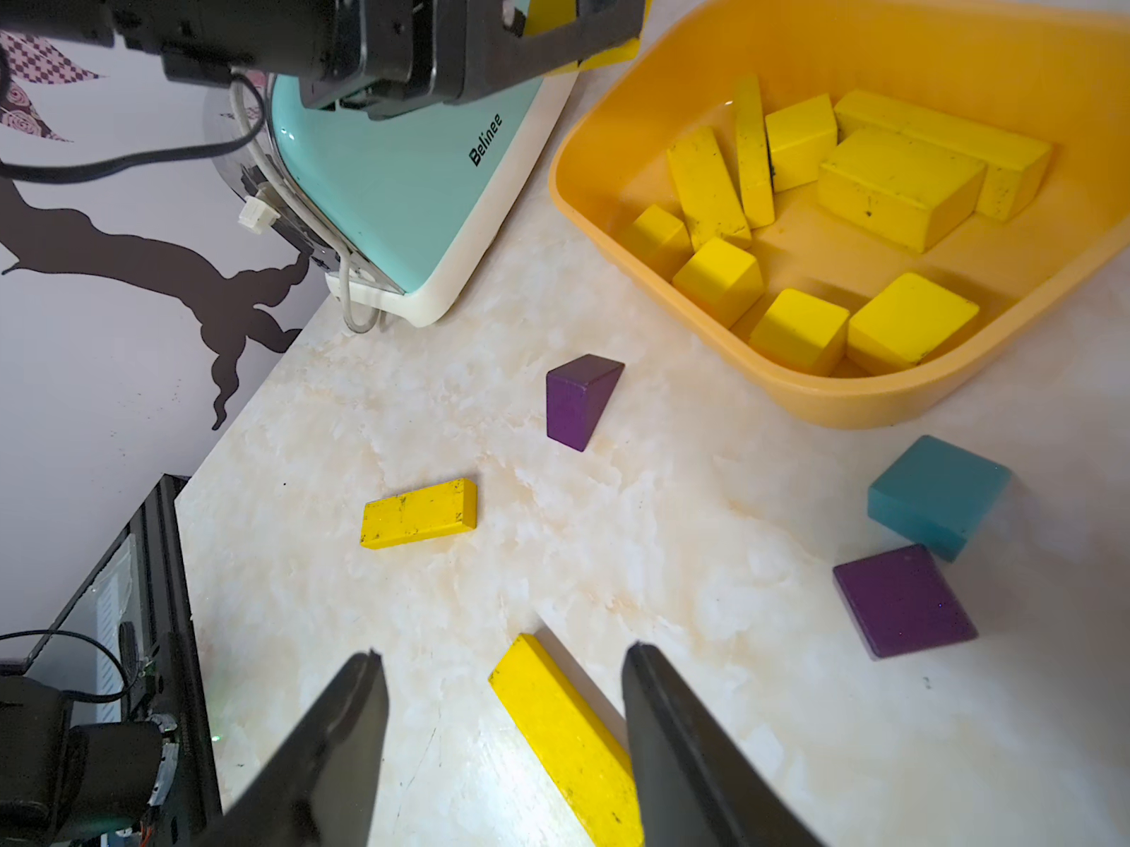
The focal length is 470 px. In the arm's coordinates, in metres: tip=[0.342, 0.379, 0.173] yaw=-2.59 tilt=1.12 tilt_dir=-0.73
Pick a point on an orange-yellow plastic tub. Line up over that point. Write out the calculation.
Orange-yellow plastic tub: at (1045, 54)
Going straight down, the gripper lands at: (689, 714)
Error right in the image ≈ 0.192 m
Error up in the image ≈ 0.199 m
Image right, in the arm's axes = (cos(yaw), sin(yaw)) = (cos(-2.59), sin(-2.59)) = (-0.852, -0.524)
Image up, in the arm's axes = (-sin(yaw), cos(yaw)) = (0.524, -0.852)
Move = error right · image right + error up · image up = 0.192 · (-0.852, -0.524) + 0.199 · (0.524, -0.852) = (-0.059, -0.270) m
New position = tip + move = (0.342, 0.379) + (-0.059, -0.270) = (0.283, 0.109) m
Distance to move = √((-0.059)² + (-0.270)²) = 0.276 m
Lined up before moving (within 0.02 m)? 0.276 ≥ 0.02, so no
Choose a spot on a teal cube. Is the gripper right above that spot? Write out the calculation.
Teal cube: at (932, 495)
Going straight down, the gripper lands at: (689, 714)
Error right in the image ≈ 0.105 m
Error up in the image ≈ 0.060 m
Image right, in the arm's axes = (cos(yaw), sin(yaw)) = (cos(-2.59), sin(-2.59)) = (-0.852, -0.524)
Image up, in the arm's axes = (-sin(yaw), cos(yaw)) = (0.524, -0.852)
Move = error right · image right + error up · image up = 0.105 · (-0.852, -0.524) + 0.060 · (0.524, -0.852) = (-0.058, -0.106) m
New position = tip + move = (0.342, 0.379) + (-0.058, -0.106) = (0.284, 0.273) m
Distance to move = √((-0.058)² + (-0.106)²) = 0.121 m
Lined up (within 0.02 m)? 0.121 ≥ 0.02, so no
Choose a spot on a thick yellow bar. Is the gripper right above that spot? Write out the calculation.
Thick yellow bar: at (429, 513)
Going straight down, the gripper lands at: (689, 714)
Error right in the image ≈ -0.140 m
Error up in the image ≈ 0.108 m
Image right, in the arm's axes = (cos(yaw), sin(yaw)) = (cos(-2.59), sin(-2.59)) = (-0.852, -0.524)
Image up, in the arm's axes = (-sin(yaw), cos(yaw)) = (0.524, -0.852)
Move = error right · image right + error up · image up = -0.140 · (-0.852, -0.524) + 0.108 · (0.524, -0.852) = (0.176, -0.019) m
New position = tip + move = (0.342, 0.379) + (0.176, -0.019) = (0.518, 0.360) m
Distance to move = √(0.176² + (-0.019)²) = 0.177 m
Lined up (within 0.02 m)? 0.177 ≥ 0.02, so no
